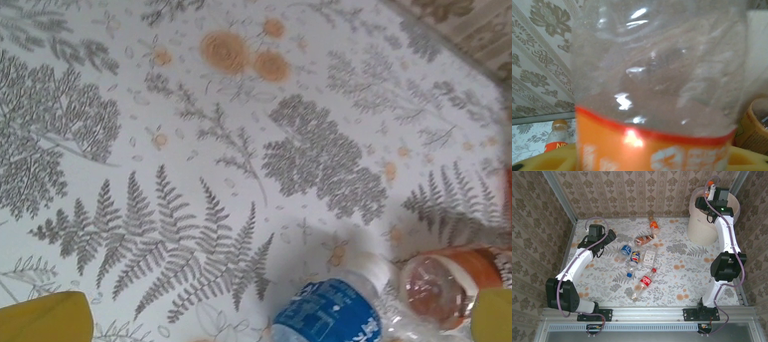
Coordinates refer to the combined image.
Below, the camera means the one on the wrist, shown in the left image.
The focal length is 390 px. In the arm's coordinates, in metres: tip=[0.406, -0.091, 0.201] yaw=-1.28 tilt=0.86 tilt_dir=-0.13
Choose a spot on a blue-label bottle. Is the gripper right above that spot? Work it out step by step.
Blue-label bottle: at (337, 325)
Where the gripper would land: (163, 298)
Error right in the picture ≈ 0.092 m
Error up in the picture ≈ -0.016 m
Picture right, in the arm's axes = (cos(yaw), sin(yaw)) = (cos(-1.28), sin(-1.28)) = (0.287, -0.958)
Picture up, in the arm's axes = (-sin(yaw), cos(yaw)) = (0.958, 0.287)
Move = error right × picture right + error up × picture up = 0.092 × (0.287, -0.958) + (-0.016) × (0.958, 0.287) = (0.011, -0.093) m
Target = tip + move = (0.406, -0.091) + (0.011, -0.093) = (0.417, -0.184) m
Length of the move = √(0.011² + (-0.093)²) = 0.094 m
Lined up (within 0.02 m)? 0.094 ≥ 0.02, so no
